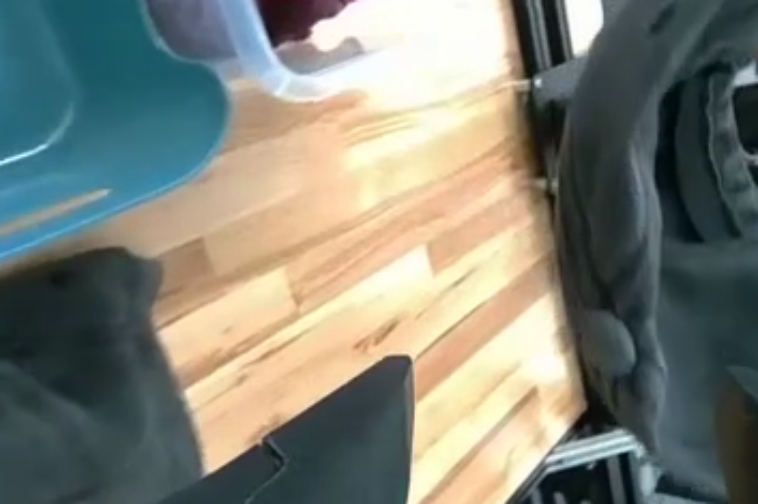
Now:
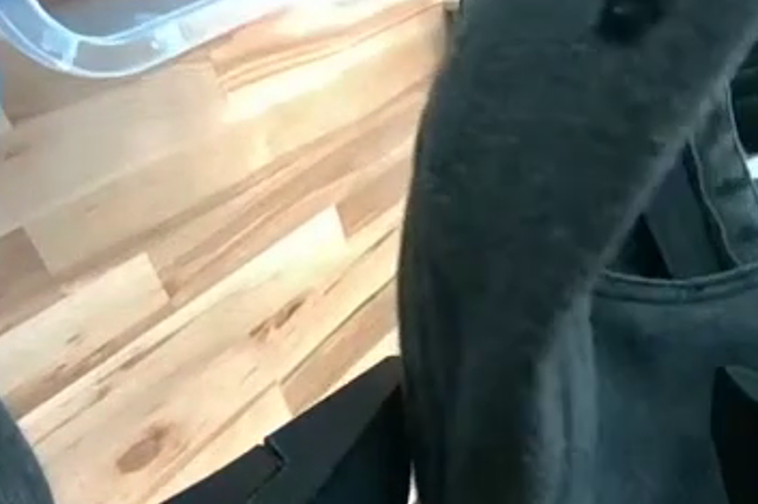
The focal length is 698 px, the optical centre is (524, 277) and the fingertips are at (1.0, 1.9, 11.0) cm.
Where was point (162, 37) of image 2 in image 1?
[335, 79]
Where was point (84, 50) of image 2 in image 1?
[292, 83]
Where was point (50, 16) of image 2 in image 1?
[275, 58]
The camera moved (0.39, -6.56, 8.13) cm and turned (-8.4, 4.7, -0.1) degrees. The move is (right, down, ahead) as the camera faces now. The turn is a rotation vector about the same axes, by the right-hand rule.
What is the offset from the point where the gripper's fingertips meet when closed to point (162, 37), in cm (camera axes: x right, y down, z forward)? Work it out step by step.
In image 1: (335, 79)
Lens distortion: small
Without the rotation = (335, 79) rotated by (8.4, -4.7, 0.1) degrees = (260, -45)
Disparity in x = 260 - 162 = 98 px
Pixels from centre = 260 - 524 = -264 px
Depth = (focal length * move right - pixels from centre * move ahead) / disparity = (698 * 0.39 - (-264) * 8.13) / 98 = (272.22 - (-2146.32)) / 98 = 2418.54 / 98 = 24.7 cm
Right of the camera ~ -13.0 cm
Down from the camera ~ -8.6 cm
From the fingertips = (right, down, depth) - fingertips = (-13.0, -8.6, 24.7) - (1.0, 1.9, 11.0) = (-14.0, -10.5, 13.7) cm
Is that point where the fingertips would close? no
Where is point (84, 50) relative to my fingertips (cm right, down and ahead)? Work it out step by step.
In image 1: (292, 83)
Lens distortion: small
Without the rotation = (292, 83) rotated by (8.4, -4.7, 0.1) degrees = (212, -42)
Disparity in x = 212 - 84 = 128 px
Pixels from centre = 212 - 524 = -312 px
Depth = (focal length * move right - pixels from centre * move ahead) / disparity = (698 * 0.39 - (-312) * 8.13) / 128 = (272.22 - (-2536.56)) / 128 = 2808.78 / 128 = 21.9 cm
Right of the camera ~ -14.0 cm
Down from the camera ~ -7.3 cm
From the fingertips = (right, down, depth) - fingertips = (-14.0, -7.3, 21.9) - (1.0, 1.9, 11.0) = (-15.0, -9.2, 10.9) cm
Is that point where the fingertips would close? no
